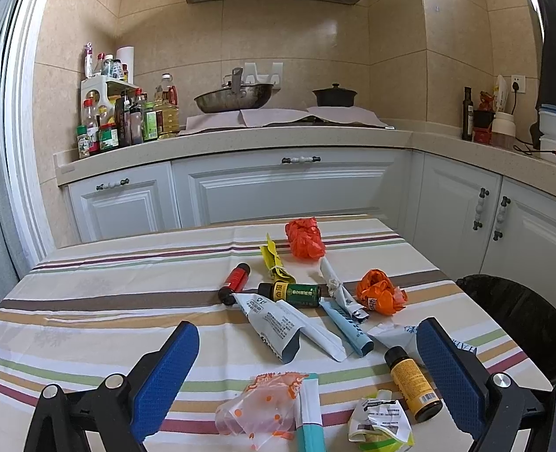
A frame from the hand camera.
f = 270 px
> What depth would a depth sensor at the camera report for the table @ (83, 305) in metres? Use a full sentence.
The range from the camera to the table @ (83, 305) is 0.295 m.
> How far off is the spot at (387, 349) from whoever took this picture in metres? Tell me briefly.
The spot at (387, 349) is at a depth of 0.217 m.
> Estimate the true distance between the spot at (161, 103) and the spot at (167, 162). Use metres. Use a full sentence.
Measured in 3D, the distance from the spot at (161, 103) to the spot at (167, 162) is 0.395 m.
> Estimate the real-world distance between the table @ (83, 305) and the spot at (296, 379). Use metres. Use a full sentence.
In the real scene, the table @ (83, 305) and the spot at (296, 379) are separated by 0.317 m, point to point.
